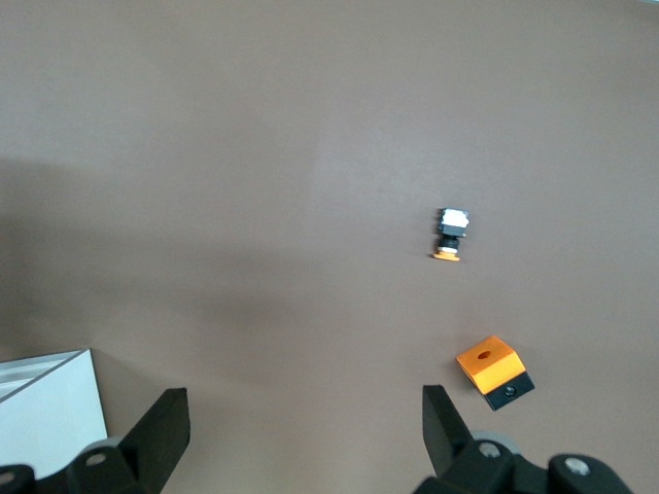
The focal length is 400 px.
Question: For this image, determine the depth of point (213,36). I need it in meters. Number only.
Answer: 0.582

Question: Estimate the distance between the camera and the orange block at (494,371). I need it in meters. Number only.
Answer: 0.566

Question: What depth does the camera see point (445,338) at? I need it in meters. Number only.
Answer: 0.636

Question: Any idea how far point (124,136) is from the orange block at (494,371)? I need it in meters. Number only.
Answer: 0.647

Question: What is the Euclidean distance between point (445,338) and point (378,161)? I need it in meters. Number only.
Answer: 0.299

Question: How far is point (124,136) from me, looking through this camera? I need it in meters. Number only.
Answer: 0.598

